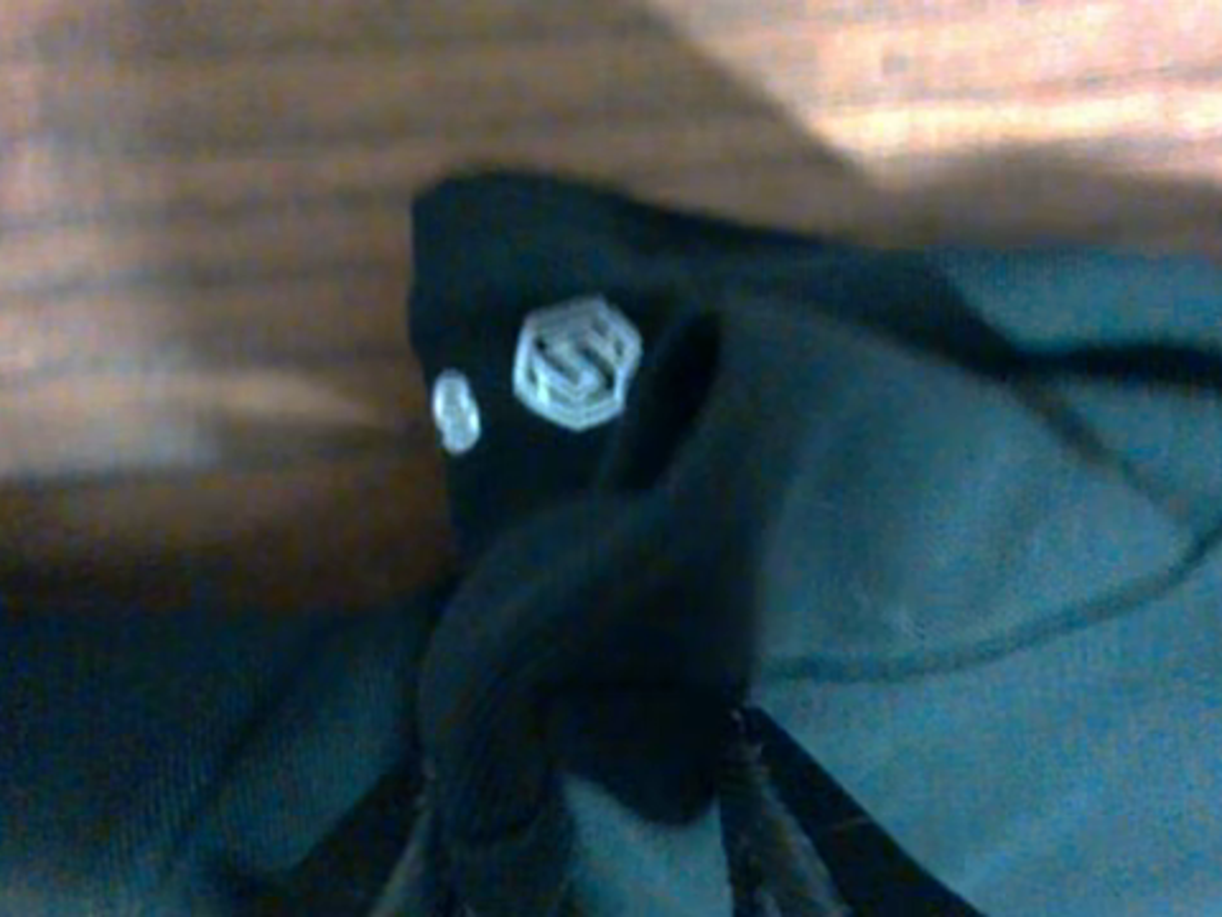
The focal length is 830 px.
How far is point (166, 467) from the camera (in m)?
0.130
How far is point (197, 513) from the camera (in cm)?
13.3
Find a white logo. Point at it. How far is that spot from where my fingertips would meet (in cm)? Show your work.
Where the fingertips would meet: at (595, 752), depth ≈ 9.5 cm
White logo: at (579, 355), depth ≈ 11.3 cm
Forward = object depth − fingertip depth = 11.3 − 9.5 = 1.8 cm
Right of the fingertips ≈ -0.2 cm
Down from the fingertips ≈ -4.8 cm
Straight-line distance = √(forward² + right² + down²) = √(1.8² + (-0.2)² + (-4.8)²) = 5.1 cm
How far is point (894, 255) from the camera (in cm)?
12.5
